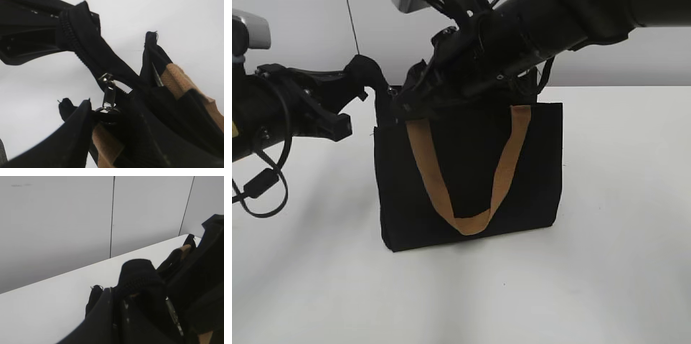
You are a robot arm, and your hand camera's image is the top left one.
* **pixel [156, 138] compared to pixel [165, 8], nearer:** Pixel [156, 138].
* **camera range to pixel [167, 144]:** 7cm.
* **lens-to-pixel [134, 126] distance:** 10cm.
